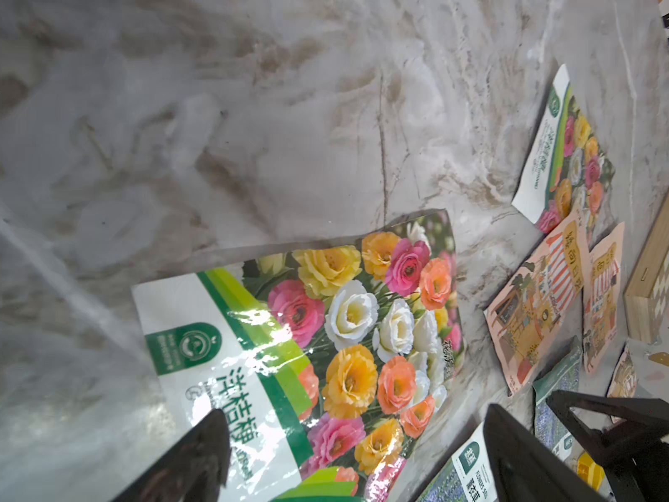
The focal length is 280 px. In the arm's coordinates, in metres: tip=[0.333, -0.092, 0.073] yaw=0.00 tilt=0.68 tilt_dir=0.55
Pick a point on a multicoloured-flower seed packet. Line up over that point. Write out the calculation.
Multicoloured-flower seed packet: at (311, 340)
Where the gripper would land: (295, 357)
Gap right in the picture: about 0.009 m
Gap up in the picture: about 0.006 m
Picture right, in the arm's axes = (cos(yaw), sin(yaw)) = (cos(0.00), sin(0.00)) = (1.000, 0.000)
Picture up, in the arm's axes = (-sin(yaw), cos(yaw)) = (0.000, 1.000)
Move = gap right * picture right + gap up * picture up = 0.009 * (1.000, 0.000) + 0.006 * (0.000, 1.000) = (0.009, 0.006) m
Goal = tip + move = (0.333, -0.092) + (0.009, 0.006) = (0.342, -0.086) m
Distance to move = sqrt(0.009^2 + 0.006^2) = 0.011 m
Lined up already (within 0.02 m)? 0.011 < 0.02, so yes
